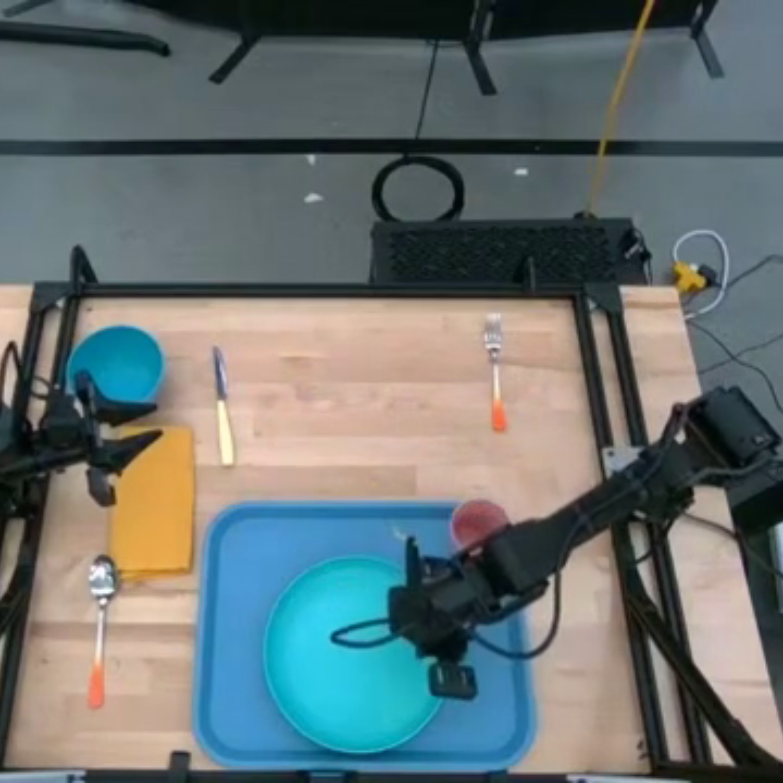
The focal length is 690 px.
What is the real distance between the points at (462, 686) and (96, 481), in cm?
48.5
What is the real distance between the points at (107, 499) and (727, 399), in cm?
68.8
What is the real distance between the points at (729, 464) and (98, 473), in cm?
68.2
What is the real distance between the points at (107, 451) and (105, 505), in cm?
7.0
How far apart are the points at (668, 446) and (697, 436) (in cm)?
8.2
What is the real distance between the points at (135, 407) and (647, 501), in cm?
60.8
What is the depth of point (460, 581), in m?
0.748
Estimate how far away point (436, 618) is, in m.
0.716
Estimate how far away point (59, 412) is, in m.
0.817
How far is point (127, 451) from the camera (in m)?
0.886
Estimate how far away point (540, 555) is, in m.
0.707
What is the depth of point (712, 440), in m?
0.681
